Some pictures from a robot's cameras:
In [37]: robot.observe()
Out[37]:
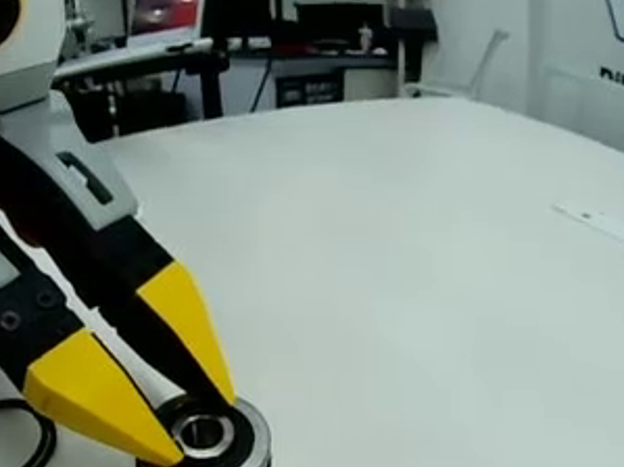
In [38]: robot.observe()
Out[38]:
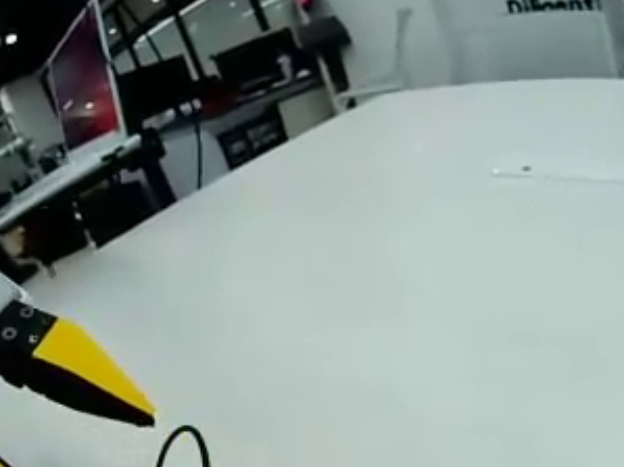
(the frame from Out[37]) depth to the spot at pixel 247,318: 20.5 cm.
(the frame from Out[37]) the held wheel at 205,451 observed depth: 11.3 cm.
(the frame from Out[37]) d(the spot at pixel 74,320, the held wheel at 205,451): 5.3 cm.
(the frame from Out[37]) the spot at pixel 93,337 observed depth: 10.2 cm.
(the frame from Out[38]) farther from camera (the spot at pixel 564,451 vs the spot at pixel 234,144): The spot at pixel 234,144.
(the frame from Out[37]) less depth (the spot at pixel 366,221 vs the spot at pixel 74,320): The spot at pixel 74,320.
